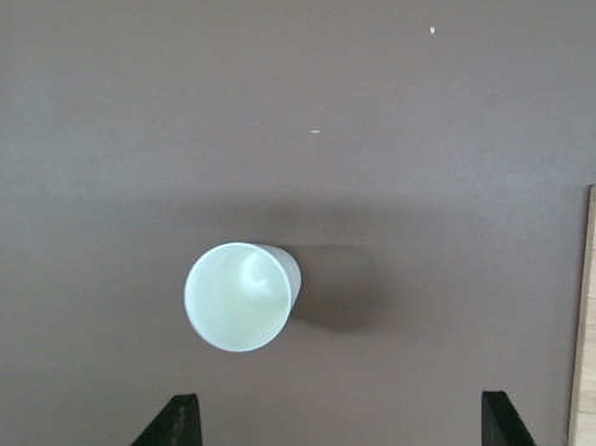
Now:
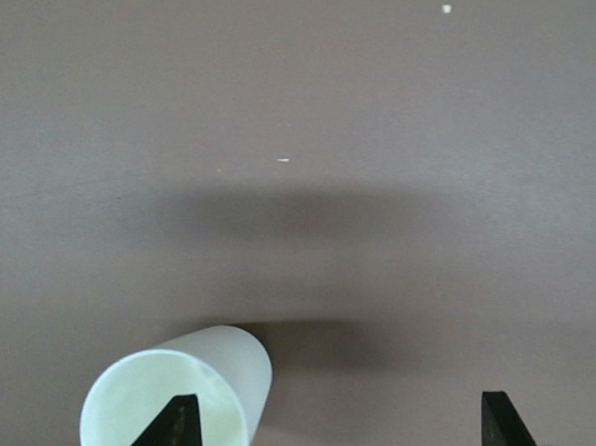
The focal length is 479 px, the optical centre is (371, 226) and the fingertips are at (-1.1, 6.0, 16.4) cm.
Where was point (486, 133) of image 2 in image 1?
[457, 118]
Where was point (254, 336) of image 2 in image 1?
[290, 254]
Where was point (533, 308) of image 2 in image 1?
[485, 240]
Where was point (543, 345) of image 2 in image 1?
[491, 267]
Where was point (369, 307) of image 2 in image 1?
[371, 237]
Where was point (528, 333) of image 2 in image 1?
[481, 258]
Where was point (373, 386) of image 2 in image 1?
[372, 292]
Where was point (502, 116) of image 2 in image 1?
[469, 106]
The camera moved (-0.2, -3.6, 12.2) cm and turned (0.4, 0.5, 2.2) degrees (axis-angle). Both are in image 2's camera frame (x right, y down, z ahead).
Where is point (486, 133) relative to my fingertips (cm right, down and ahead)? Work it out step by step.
In image 1: (457, 118)
Lens distortion: small
Corrected for the turn = (457, 118) rotated by (-0.4, -0.5, -2.2) degrees = (448, 119)
Shift in x = 448 - 486 = -38 px
Pixels from centre = 448 - 371 = 77 px
Depth = (focal length * move right - pixels from centre * move ahead) / shift = (479 * (-0.2) - 77 * 12.2) / (-38) = (-95.8 - 939.4) / (-38) = -1035.2 / (-38) = 27.2 cm
Right of the camera = (x - centre x) * depth / focal length = (486 - 371) * 27.2 / 479 = 6.5 cm
Down from the camera = (y - centre y) * depth / focal length = (133 - 226) * 27.2 / 479 = -5.3 cm
From the fingertips = (right, down, depth) - fingertips = (6.5, -5.3, 27.2) - (-1.1, 6.0, 16.4) = (7.6, -11.3, 10.8) cm
Between the fingers? no
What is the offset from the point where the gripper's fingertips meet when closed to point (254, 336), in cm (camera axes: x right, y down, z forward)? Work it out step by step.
In image 1: (290, 254)
Lens distortion: small
Corrected for the turn = (290, 254) rotated by (-0.4, -0.5, -2.2) degrees = (287, 261)
Shift in y = 261 - 336 = -75 px
Pixels from centre = 261 - 226 = 35 px
Depth = (focal length * move down - pixels from centre * move ahead) / shift = (479 * (-3.6) - 35 * 12.2) / (-75) = (-1724.4 - 427) / (-75) = -2151.4 / (-75) = 28.7 cm
Right of the camera = (x - centre x) * depth / focal length = (254 - 371) * 28.7 / 479 = -7.0 cm
Down from the camera = (y - centre y) * depth / focal length = (336 - 226) * 28.7 / 479 = 6.6 cm
From the fingertips = (right, down, depth) - fingertips = (-7.0, 6.6, 28.7) - (-1.1, 6.0, 16.4) = (-5.9, 0.6, 12.3) cm
Between the fingers? no
